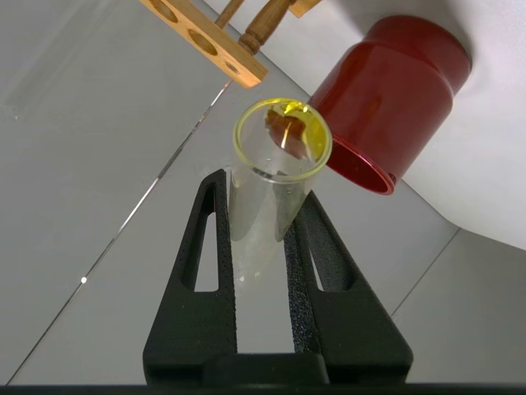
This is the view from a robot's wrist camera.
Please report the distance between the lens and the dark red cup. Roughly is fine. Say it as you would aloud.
eight inches
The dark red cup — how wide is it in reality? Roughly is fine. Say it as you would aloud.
three inches
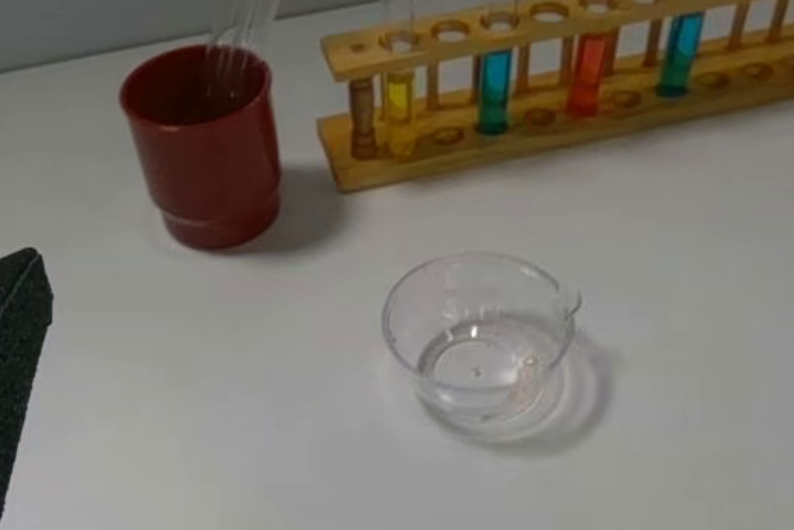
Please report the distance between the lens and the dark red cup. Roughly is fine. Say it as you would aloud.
twenty inches
